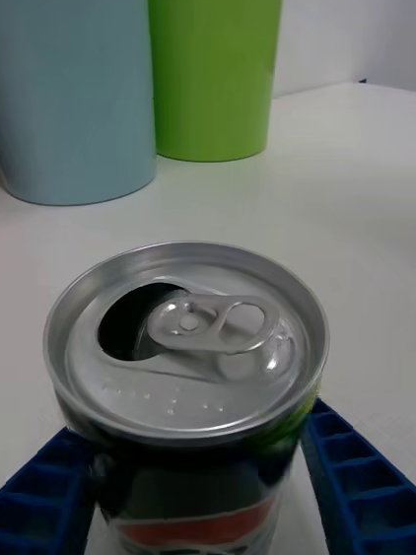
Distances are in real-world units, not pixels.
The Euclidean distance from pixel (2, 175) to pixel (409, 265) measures 34.7 centimetres.
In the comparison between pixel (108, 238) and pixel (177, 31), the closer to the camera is pixel (108, 238).
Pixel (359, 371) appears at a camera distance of 19.3 centimetres.
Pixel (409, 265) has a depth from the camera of 27.1 centimetres.
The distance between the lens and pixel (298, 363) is 6.8 centimetres.
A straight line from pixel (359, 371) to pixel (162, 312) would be 15.0 centimetres long.
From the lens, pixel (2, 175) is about 35.0 centimetres away.
